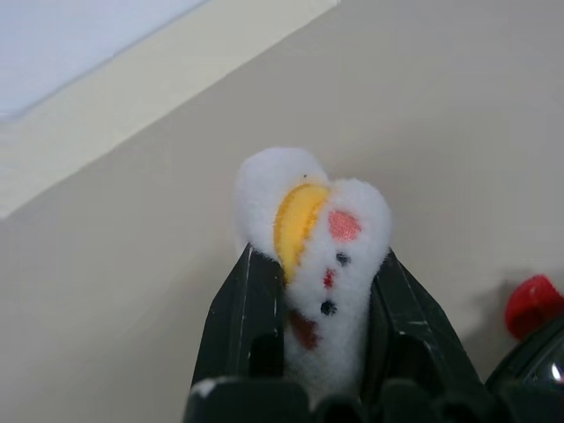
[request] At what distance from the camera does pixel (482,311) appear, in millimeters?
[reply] I'd estimate 138 mm.
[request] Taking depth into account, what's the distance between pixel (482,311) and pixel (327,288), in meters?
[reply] Roughly 0.102 m in a straight line.
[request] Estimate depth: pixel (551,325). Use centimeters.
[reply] The camera is 11.3 cm from pixel (551,325).
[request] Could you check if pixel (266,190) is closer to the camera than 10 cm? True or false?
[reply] True
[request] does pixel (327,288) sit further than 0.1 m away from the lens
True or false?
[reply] False
